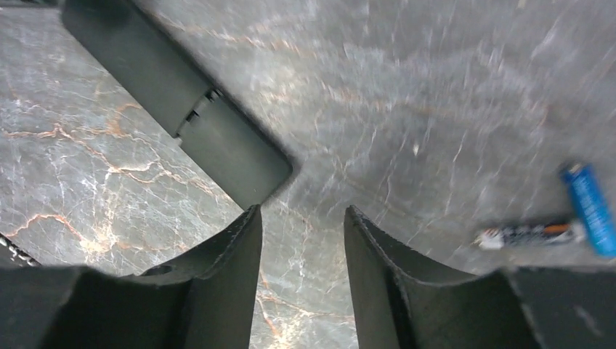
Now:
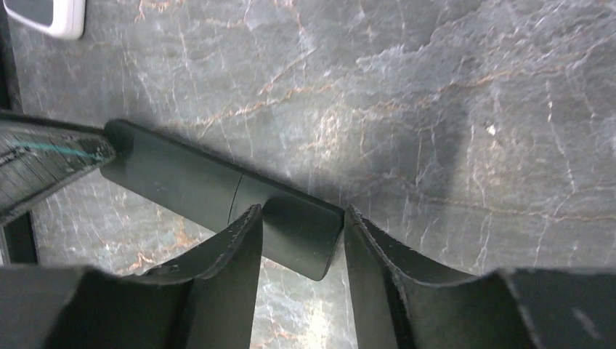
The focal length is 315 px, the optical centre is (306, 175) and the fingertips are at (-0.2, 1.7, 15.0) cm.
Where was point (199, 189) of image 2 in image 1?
[163, 83]
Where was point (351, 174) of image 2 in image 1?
[298, 136]
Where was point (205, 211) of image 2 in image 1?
[161, 105]
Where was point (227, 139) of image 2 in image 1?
[200, 56]
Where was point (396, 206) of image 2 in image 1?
[322, 176]
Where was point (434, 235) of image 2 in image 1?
[340, 210]
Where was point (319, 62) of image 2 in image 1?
[315, 30]
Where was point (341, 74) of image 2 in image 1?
[326, 49]
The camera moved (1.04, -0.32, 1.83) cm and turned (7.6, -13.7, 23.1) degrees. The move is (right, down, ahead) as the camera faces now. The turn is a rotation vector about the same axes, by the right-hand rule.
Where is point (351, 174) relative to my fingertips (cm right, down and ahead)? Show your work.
Match in image 1: (298, 136)
Lens distortion: small
Corrected for the turn = (298, 136) rotated by (-7.6, 13.7, -23.1) degrees = (366, 168)
Shift in x = 366 - 351 = 15 px
Pixels from centre = 366 - 306 = 60 px
Depth = (focal length · move right - pixels from centre · move ahead) / shift = (315 · 1.04 - 60 · 1.83) / 15 = (327.6 - 109.8) / 15 = 217.8 / 15 = 14.5 cm
Right of the camera = (x - centre x) · depth / focal length = (351 - 306) · 14.5 / 315 = 2.1 cm
Down from the camera = (y - centre y) · depth / focal length = (174 - 175) · 14.5 / 315 = 0.0 cm
From the fingertips = (right, down, depth) - fingertips = (2.1, 0.0, 14.5) - (-0.2, 1.7, 15.0) = (2.3, -1.7, -0.5) cm
Between the fingers? maybe
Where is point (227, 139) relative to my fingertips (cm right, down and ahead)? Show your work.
Match in image 1: (200, 56)
Lens distortion: small
Corrected for the turn = (200, 56) rotated by (-7.6, 13.7, -23.1) degrees = (253, 138)
Shift in x = 253 - 227 = 26 px
Pixels from centre = 253 - 306 = -53 px
Depth = (focal length · move right - pixels from centre · move ahead) / shift = (315 · 1.04 - (-53) · 1.83) / 26 = (327.6 - (-96.99)) / 26 = 424.59 / 26 = 16.3 cm
Right of the camera = (x - centre x) · depth / focal length = (227 - 306) · 16.3 / 315 = -4.1 cm
Down from the camera = (y - centre y) · depth / focal length = (139 - 175) · 16.3 / 315 = -1.9 cm
From the fingertips = (right, down, depth) - fingertips = (-4.1, -1.9, 16.3) - (-0.2, 1.7, 15.0) = (-3.9, -3.6, 1.3) cm
Between the fingers? no
